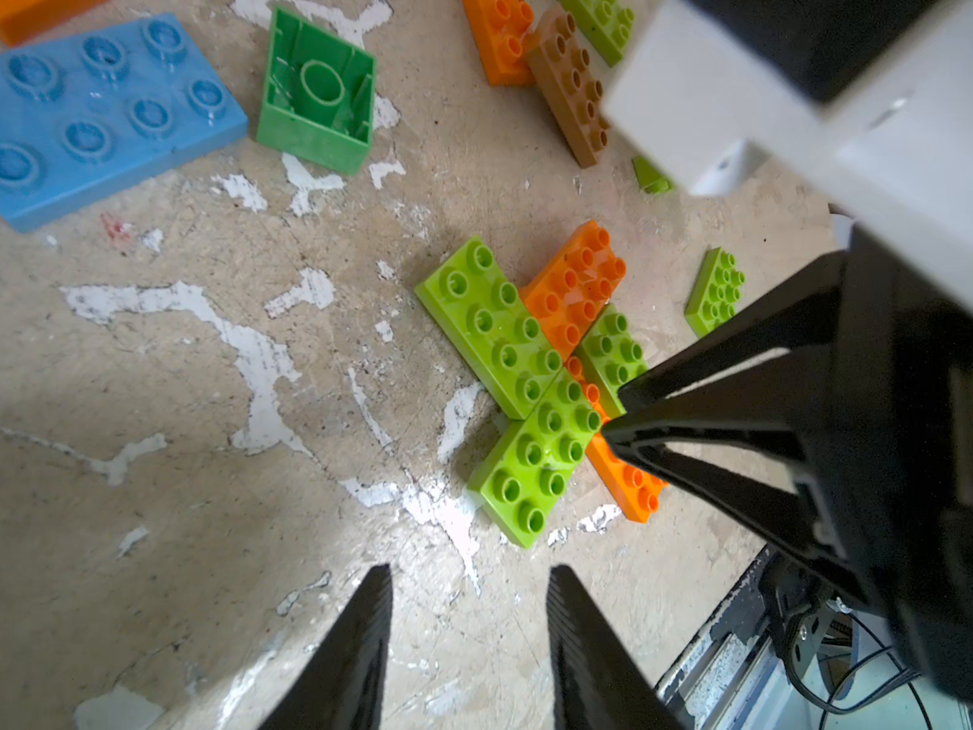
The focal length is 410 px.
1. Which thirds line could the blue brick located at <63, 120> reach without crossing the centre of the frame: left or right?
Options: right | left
left
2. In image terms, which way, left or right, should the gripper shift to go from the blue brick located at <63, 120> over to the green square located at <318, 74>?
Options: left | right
right
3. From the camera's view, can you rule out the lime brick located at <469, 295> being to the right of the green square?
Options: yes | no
no
